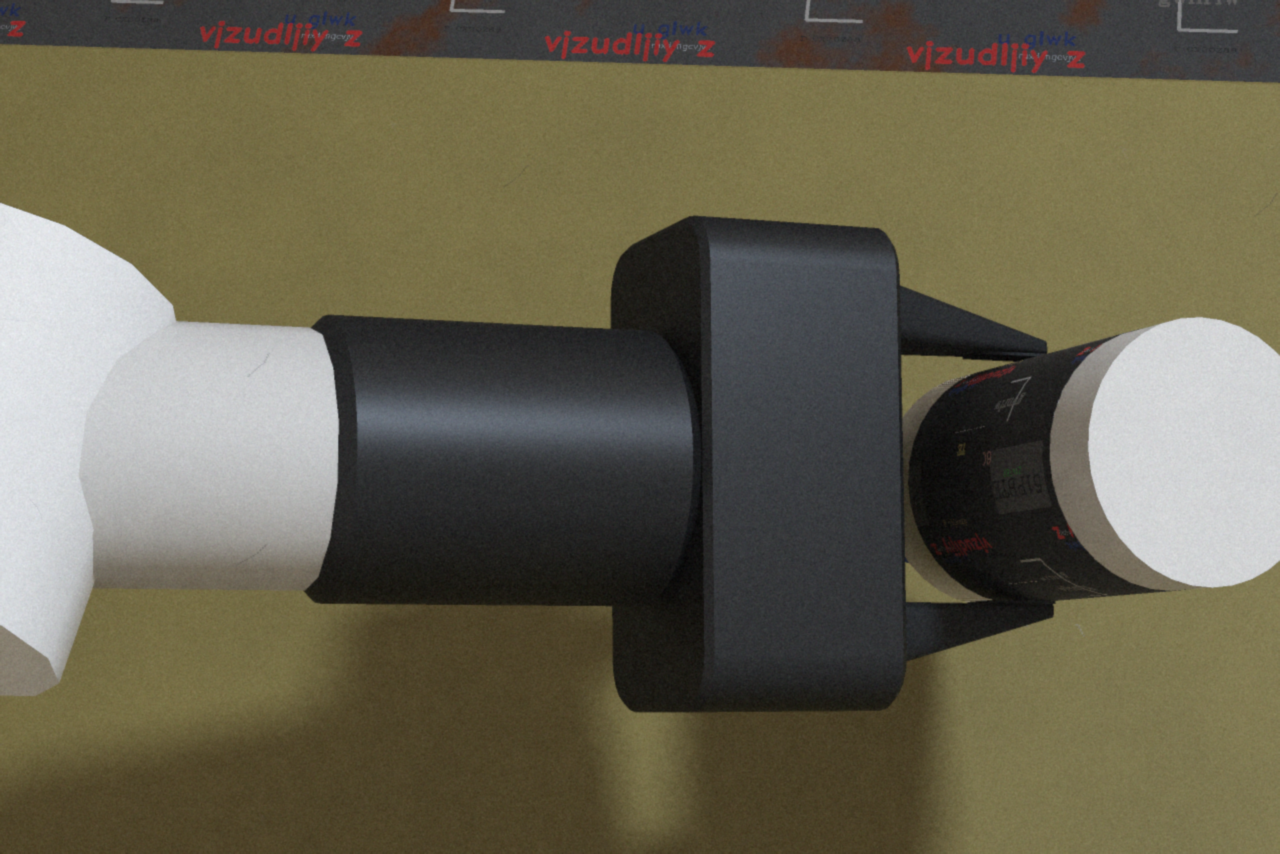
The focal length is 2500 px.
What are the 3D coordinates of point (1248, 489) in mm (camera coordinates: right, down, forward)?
(123, 13, 503)

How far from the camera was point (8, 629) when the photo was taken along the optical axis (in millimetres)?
444

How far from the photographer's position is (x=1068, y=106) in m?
0.719

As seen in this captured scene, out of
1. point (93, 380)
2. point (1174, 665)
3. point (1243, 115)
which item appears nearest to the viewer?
point (93, 380)

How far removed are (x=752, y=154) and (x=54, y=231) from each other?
302 mm

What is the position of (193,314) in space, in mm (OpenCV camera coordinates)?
(-130, -33, 726)

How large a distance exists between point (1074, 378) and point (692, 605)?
0.090 metres

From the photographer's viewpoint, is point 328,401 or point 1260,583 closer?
point 328,401

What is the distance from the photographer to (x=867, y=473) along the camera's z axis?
51.4 centimetres

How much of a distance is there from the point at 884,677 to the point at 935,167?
24.2 cm

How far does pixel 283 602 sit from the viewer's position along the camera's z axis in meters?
0.682

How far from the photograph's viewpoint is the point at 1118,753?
634mm

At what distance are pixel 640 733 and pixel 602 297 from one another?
0.131m

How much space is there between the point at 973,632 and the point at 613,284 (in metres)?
0.110

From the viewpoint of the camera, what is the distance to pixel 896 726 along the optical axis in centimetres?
64.5

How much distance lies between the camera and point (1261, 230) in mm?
694

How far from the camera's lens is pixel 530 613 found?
67.1 cm

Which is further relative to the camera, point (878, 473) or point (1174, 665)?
point (1174, 665)

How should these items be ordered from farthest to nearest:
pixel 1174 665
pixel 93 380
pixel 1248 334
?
pixel 1174 665 > pixel 1248 334 > pixel 93 380

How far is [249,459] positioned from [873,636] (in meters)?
0.133

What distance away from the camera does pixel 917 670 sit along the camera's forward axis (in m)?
0.651

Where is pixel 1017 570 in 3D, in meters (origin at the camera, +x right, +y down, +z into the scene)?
(0.081, 0.031, 0.536)

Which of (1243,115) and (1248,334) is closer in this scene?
(1248,334)
